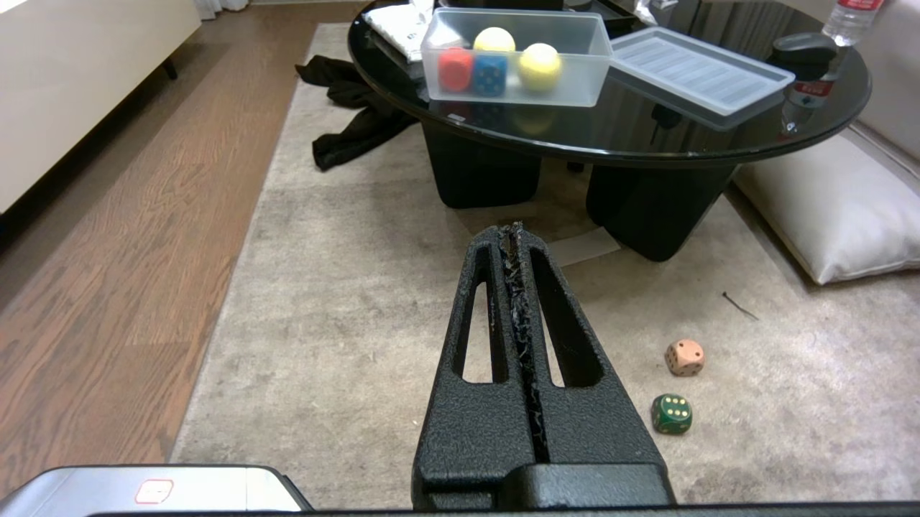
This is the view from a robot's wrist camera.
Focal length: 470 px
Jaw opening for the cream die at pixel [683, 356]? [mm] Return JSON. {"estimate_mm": 65}
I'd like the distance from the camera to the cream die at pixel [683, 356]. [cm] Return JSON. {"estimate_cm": 79.7}
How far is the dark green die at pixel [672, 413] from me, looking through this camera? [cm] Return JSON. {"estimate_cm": 71.6}
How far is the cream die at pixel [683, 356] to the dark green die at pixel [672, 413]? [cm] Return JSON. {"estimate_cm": 12.1}
